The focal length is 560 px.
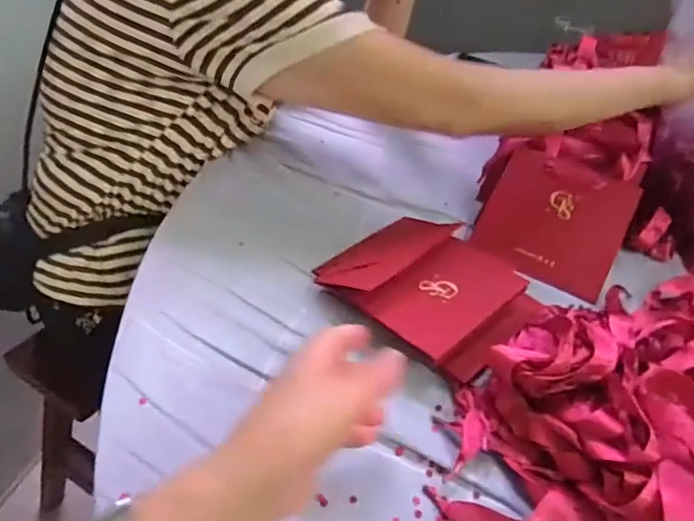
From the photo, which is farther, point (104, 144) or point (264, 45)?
point (104, 144)

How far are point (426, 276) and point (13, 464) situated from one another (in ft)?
2.175

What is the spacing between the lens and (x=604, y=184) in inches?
22.56

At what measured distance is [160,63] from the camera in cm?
56.9

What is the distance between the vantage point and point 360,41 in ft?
1.658

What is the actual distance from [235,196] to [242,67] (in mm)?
129

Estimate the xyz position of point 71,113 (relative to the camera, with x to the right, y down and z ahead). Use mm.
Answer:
(-297, -159, 613)

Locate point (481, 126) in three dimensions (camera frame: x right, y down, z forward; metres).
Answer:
(0.128, -0.127, 0.522)

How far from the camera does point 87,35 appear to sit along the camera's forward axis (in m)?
0.584

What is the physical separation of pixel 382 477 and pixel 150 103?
443 mm

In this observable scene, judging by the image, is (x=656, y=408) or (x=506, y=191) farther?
(x=506, y=191)

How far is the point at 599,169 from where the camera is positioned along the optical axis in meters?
0.583

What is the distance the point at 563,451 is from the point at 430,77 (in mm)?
334

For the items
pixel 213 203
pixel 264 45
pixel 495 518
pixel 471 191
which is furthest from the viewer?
pixel 471 191

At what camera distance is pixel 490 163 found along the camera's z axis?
2.078ft

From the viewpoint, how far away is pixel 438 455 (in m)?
0.396

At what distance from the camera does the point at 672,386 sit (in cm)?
39.2

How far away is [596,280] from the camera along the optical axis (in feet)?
1.780

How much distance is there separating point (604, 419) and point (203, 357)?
29.6cm

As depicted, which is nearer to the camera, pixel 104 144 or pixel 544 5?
pixel 104 144

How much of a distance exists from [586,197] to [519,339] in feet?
0.672

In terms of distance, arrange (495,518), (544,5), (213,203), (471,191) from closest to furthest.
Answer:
(495,518), (213,203), (471,191), (544,5)

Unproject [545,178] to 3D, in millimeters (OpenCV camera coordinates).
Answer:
(214, -88, 592)
